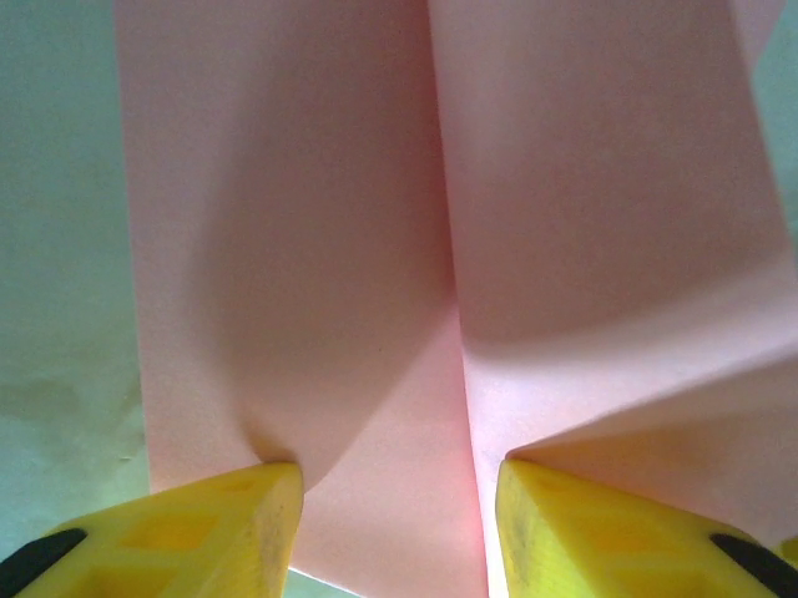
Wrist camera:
Approach-axis distance from fingertips to the paper near (596, 180), please. Use millimeters. A rough figure will do. Tell me briefly.
10 mm more.
Move the jaws to point at the paper near (596, 180): how far each way, in millimeters? A rough figure will do. Tell me briefly.
About 32 mm right and 55 mm up.
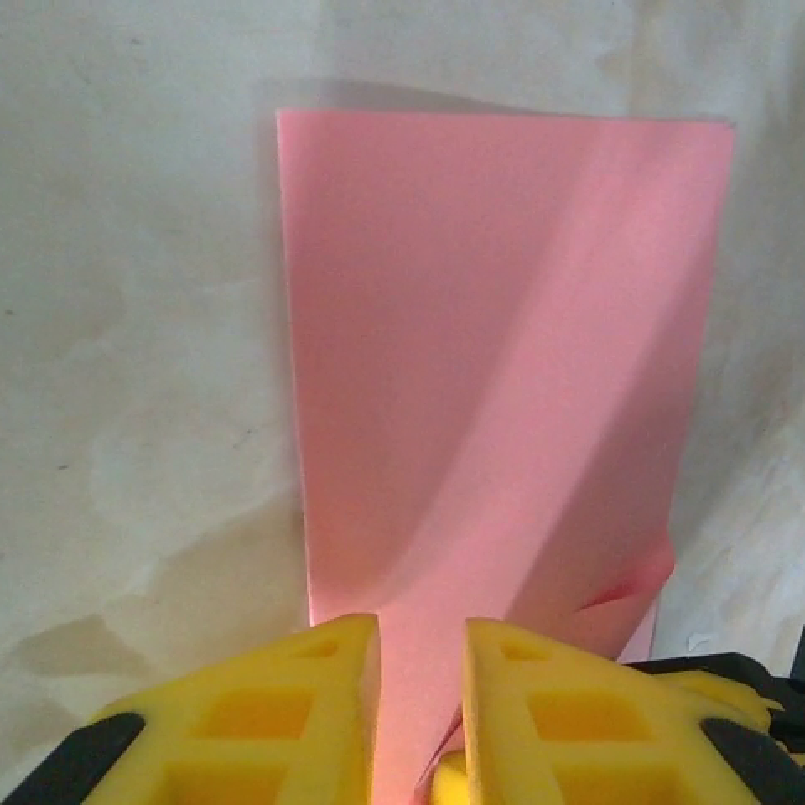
Approach-axis distance from fingertips to the thin pink-red paper near (500, 275), please. Use millimeters. A rough figure will do. Tell me briefly.
29 mm more.
Move the jaws to point at the thin pink-red paper near (500, 275): how far each way, in millimeters? A rough figure will do. Tell me briefly.
About 12 mm right and 46 mm up.
